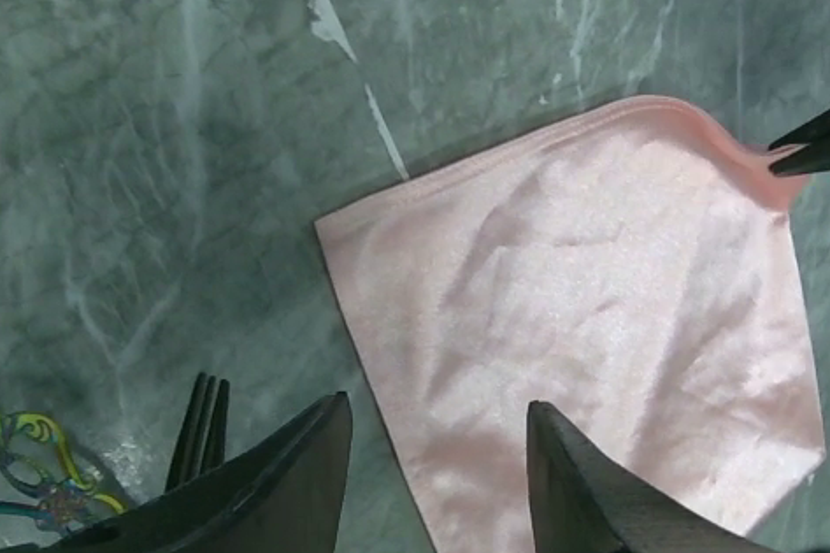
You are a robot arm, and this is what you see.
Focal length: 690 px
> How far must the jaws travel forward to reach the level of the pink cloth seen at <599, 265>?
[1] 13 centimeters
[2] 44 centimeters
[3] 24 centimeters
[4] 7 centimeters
[1] 13 centimeters
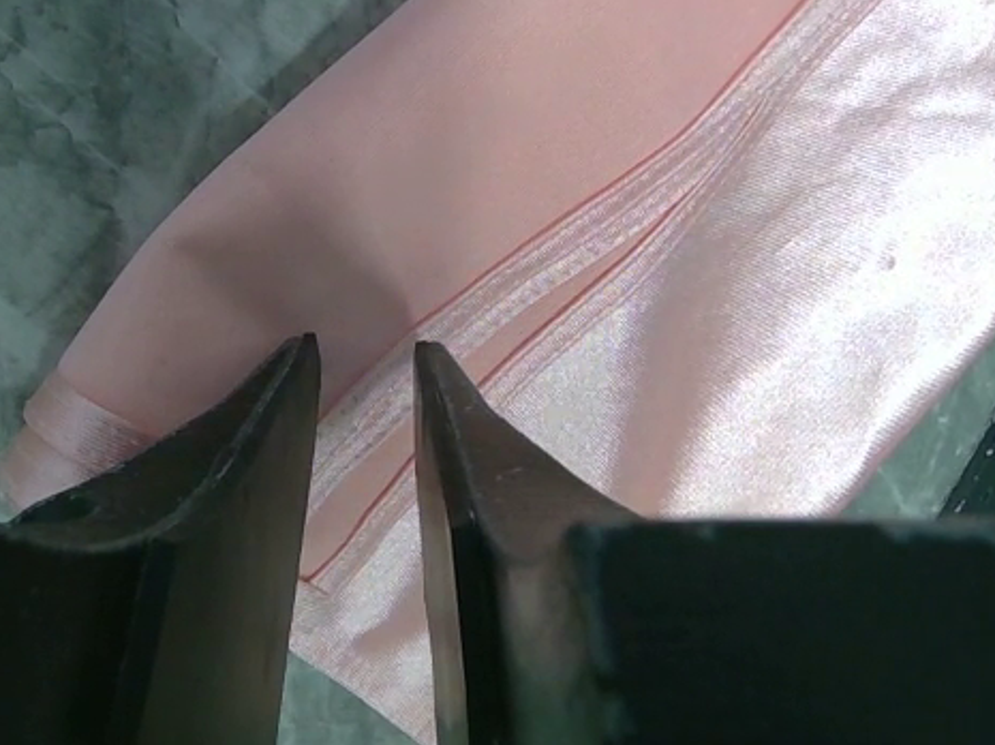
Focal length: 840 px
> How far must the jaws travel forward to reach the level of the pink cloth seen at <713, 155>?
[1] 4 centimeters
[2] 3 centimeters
[1] 4 centimeters
